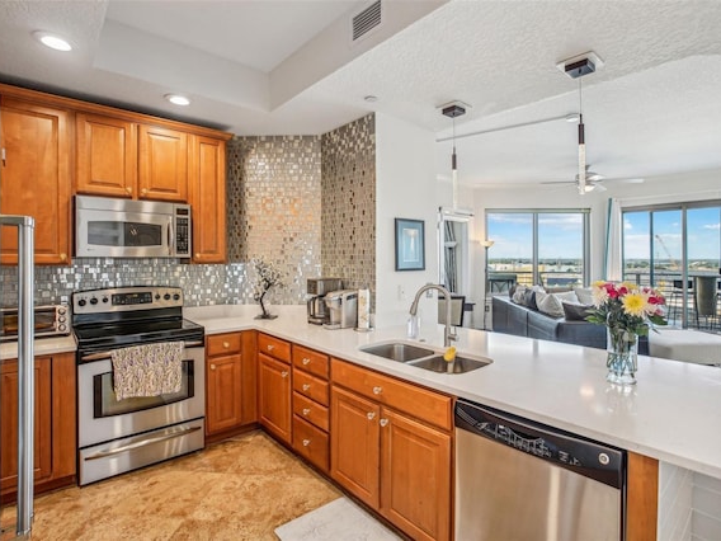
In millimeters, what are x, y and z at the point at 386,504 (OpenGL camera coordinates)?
(131, -1160, -1997)

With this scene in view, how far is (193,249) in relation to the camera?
322 centimetres

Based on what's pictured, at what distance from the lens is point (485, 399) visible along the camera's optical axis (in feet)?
4.98

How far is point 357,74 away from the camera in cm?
233

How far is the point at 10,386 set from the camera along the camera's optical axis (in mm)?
2238

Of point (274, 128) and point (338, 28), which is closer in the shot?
point (338, 28)

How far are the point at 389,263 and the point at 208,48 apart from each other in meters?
1.89

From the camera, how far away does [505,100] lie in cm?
264

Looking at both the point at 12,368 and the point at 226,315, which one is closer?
the point at 12,368

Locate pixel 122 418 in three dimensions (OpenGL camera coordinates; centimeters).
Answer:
(-147, -92, -255)

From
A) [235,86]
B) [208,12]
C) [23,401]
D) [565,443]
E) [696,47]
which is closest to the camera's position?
[23,401]

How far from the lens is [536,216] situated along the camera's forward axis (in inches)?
299

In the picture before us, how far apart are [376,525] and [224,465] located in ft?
3.83

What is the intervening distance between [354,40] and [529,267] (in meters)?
6.51

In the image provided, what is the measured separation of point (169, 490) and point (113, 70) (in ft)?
8.20

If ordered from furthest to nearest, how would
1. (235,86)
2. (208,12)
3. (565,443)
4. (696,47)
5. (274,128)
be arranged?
(274,128)
(235,86)
(208,12)
(696,47)
(565,443)

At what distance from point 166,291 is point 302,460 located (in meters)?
1.62

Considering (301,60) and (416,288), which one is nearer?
(301,60)

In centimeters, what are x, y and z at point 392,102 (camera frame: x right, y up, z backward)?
(22, 114, -273)

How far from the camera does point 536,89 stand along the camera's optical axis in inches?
95.9

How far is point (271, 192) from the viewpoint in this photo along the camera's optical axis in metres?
3.59

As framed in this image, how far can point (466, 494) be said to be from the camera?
1.61 meters

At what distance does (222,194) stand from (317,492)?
91.5 inches
